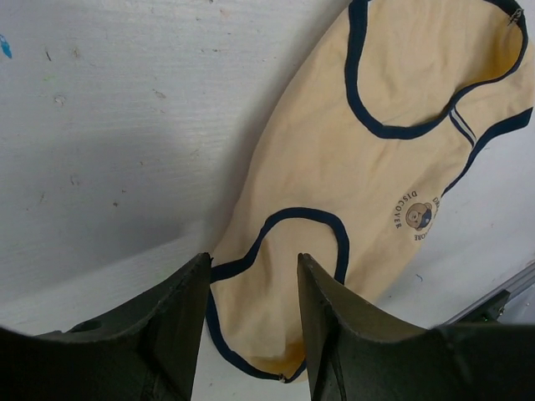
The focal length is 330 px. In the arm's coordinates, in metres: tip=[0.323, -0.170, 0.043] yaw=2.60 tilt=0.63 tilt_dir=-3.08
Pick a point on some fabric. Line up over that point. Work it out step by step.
Fabric: pixel (410, 83)
Where the gripper would land: (224, 223)
Error right in the image ≈ 0.131 m
Error up in the image ≈ 0.061 m
Image right, in the arm's axes = (cos(yaw), sin(yaw)) = (cos(2.60), sin(2.60)) = (-0.857, 0.516)
Image up, in the arm's axes = (-sin(yaw), cos(yaw)) = (-0.516, -0.857)
Move = error right × image right + error up × image up = 0.131 × (-0.857, 0.516) + 0.061 × (-0.516, -0.857) = (-0.144, 0.015) m
Goal = tip + move = (0.323, -0.170) + (-0.144, 0.015) = (0.179, -0.155) m
Distance to move = √((-0.144)² + 0.015²) = 0.145 m
Already lined up (within 0.02 m)? 0.145 ≥ 0.02, so no
